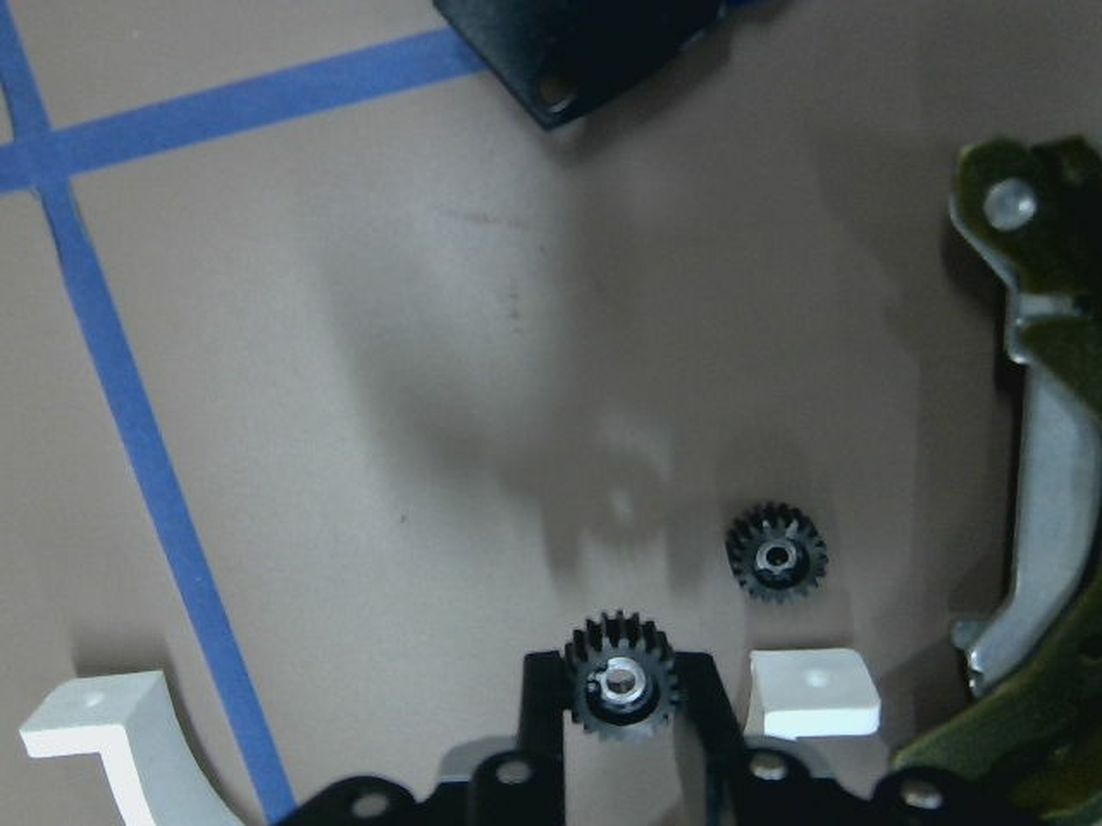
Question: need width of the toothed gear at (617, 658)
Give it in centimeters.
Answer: 1.9 cm

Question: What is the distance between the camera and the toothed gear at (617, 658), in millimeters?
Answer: 152 mm

